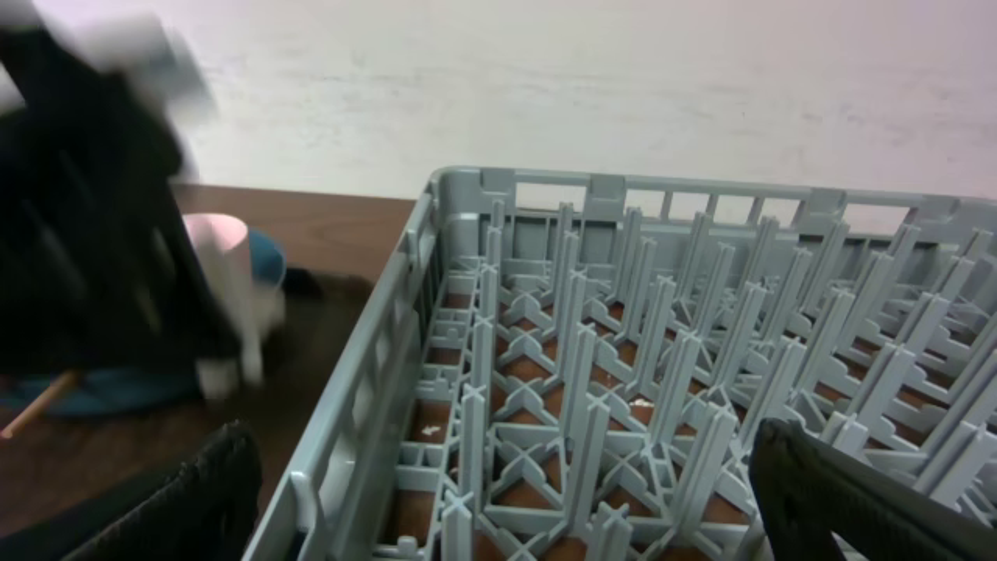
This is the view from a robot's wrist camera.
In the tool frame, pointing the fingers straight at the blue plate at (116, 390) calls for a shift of 21.6 centimetres left and 10.5 centimetres down.
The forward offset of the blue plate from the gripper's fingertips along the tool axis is 15.9 centimetres.
